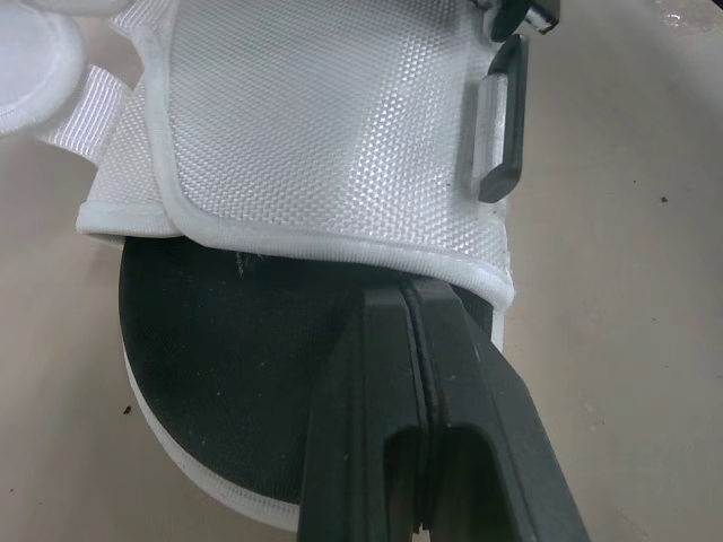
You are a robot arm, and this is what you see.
Q1. What's the z-distance of pixel 198,461 from the camera?
[A] 4.6 cm
[B] 2.2 cm
[C] 9.3 cm
A1. C

Q2. Pixel 679,352 and pixel 504,385: which one is nearer to the camera?
[A] pixel 679,352
[B] pixel 504,385
A2. B

Q3. What's the depth to pixel 371,272?
[A] 9.4 cm
[B] 5.9 cm
A3. A

Q4. I'd like the distance from the camera to pixel 182,479.
[A] 5.6 cm
[B] 9.4 cm
[C] 26.7 cm
[D] 15.9 cm
A4. B

Q5. Is the camera more than 5.1 cm away from pixel 562,323?
[A] Yes
[B] No
A5. A

